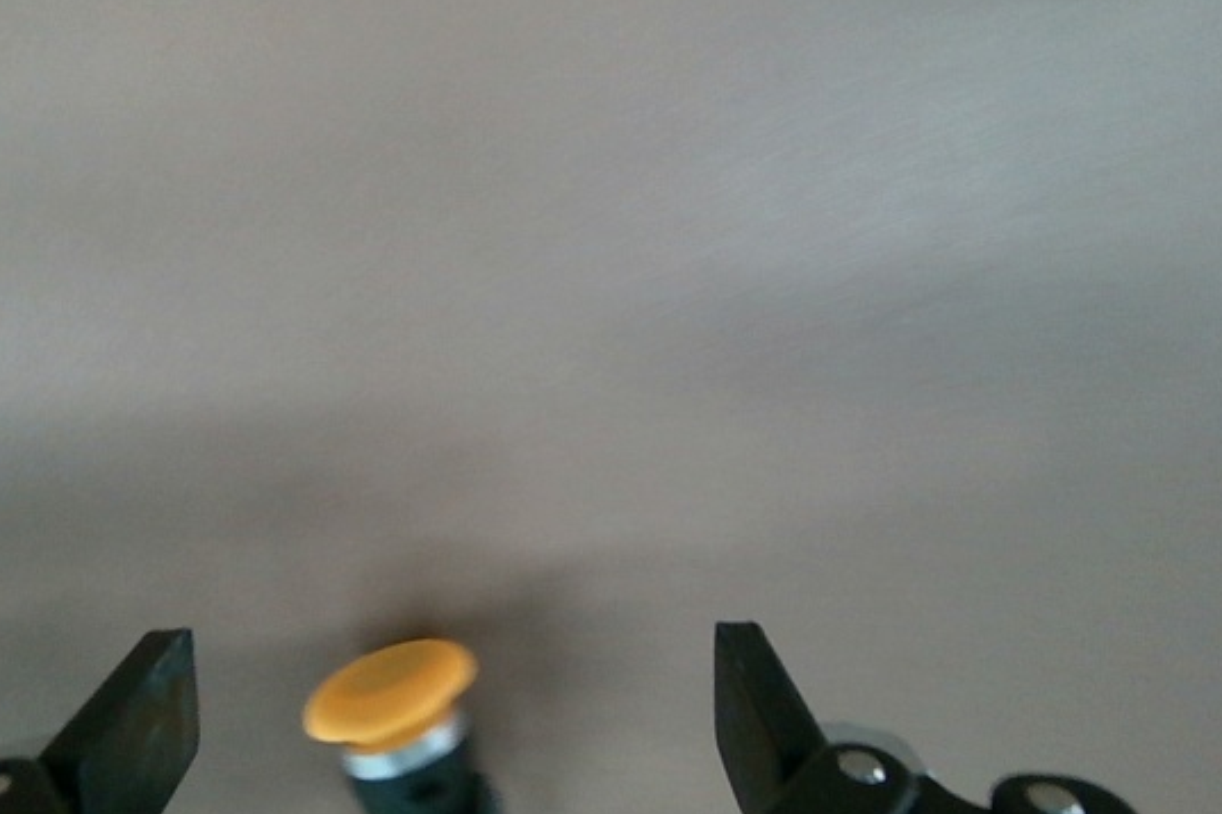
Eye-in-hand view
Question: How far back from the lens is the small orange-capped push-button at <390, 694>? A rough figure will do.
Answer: 0.20 metres

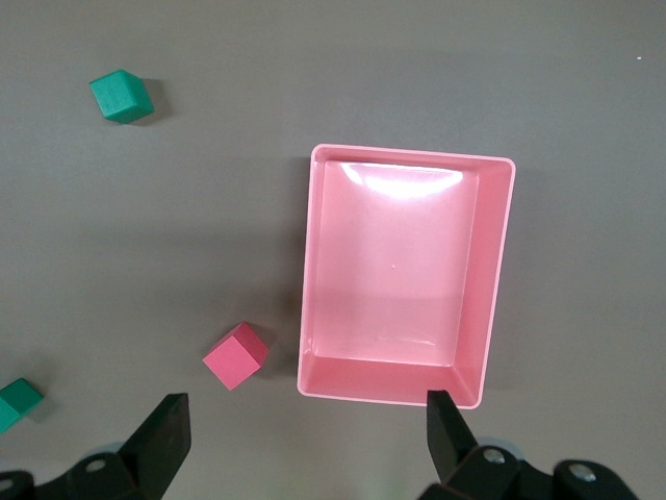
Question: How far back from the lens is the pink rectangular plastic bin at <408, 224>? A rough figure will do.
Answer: 0.58 metres

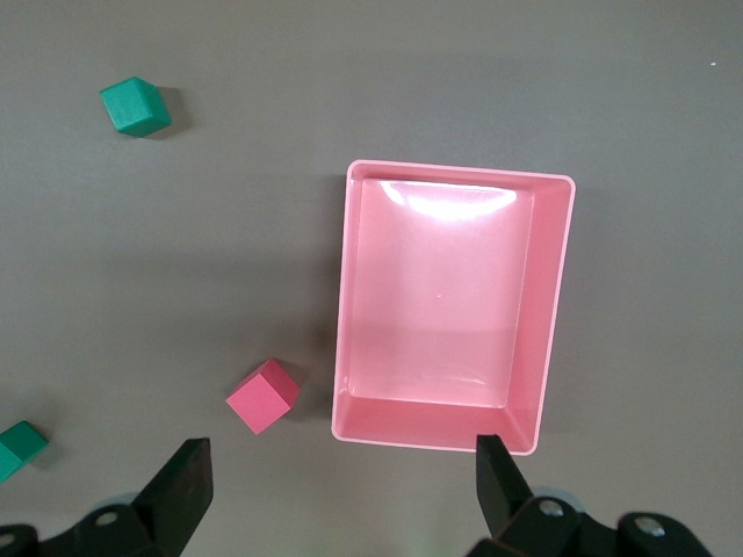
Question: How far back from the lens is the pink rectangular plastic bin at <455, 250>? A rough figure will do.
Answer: 0.58 metres

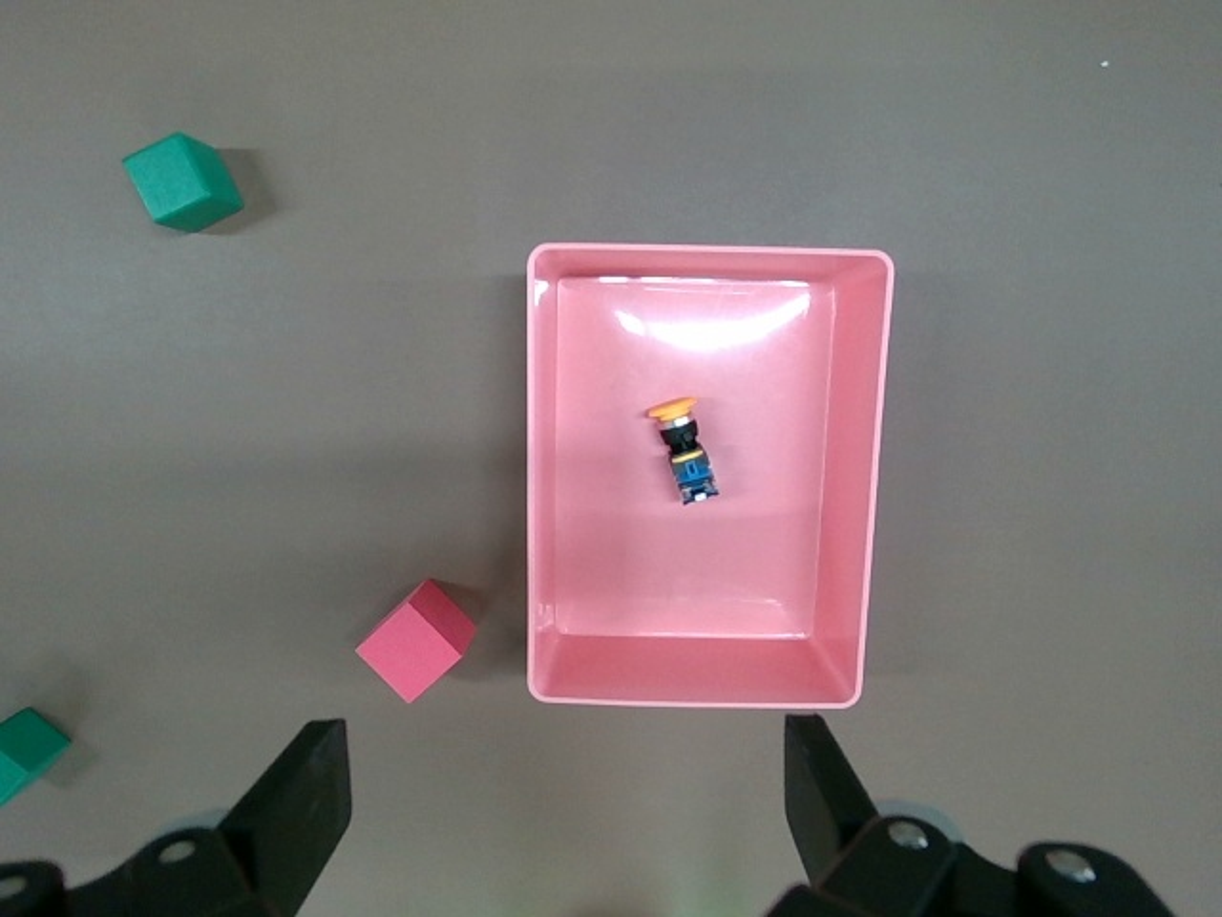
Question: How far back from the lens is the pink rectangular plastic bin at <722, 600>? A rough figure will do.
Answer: 0.62 metres

